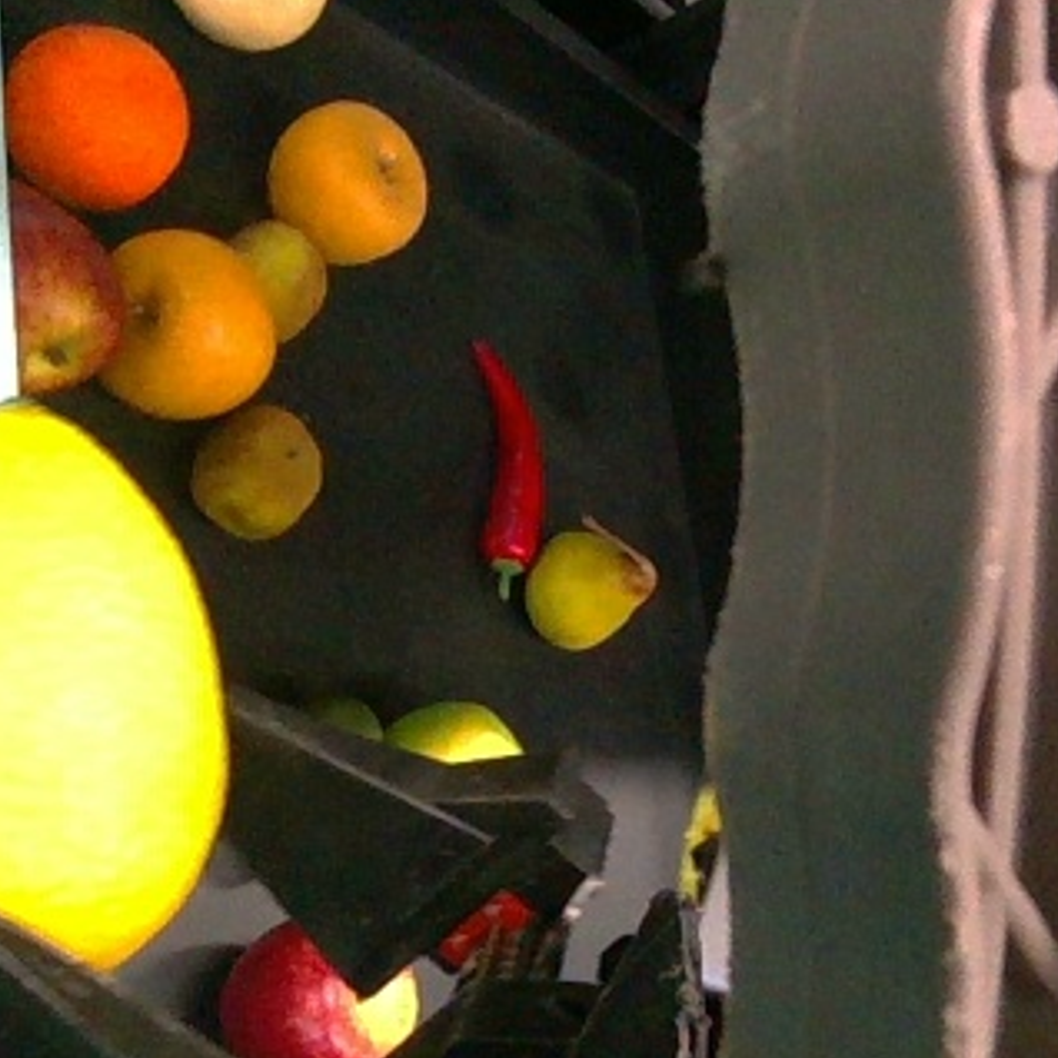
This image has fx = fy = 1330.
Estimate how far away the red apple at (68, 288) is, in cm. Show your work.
Real size ≈ 6.7 cm
Edges: (64, 211), (74, 384)
Apparent size = √((74 - 64)² + (384 - 211)²) = 173 px
Distance = focal length × real size / apparent size = 1330 × 6.7 / 173 = 51.5 cm
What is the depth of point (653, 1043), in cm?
8.2
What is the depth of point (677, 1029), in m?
0.085
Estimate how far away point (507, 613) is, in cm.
78.5
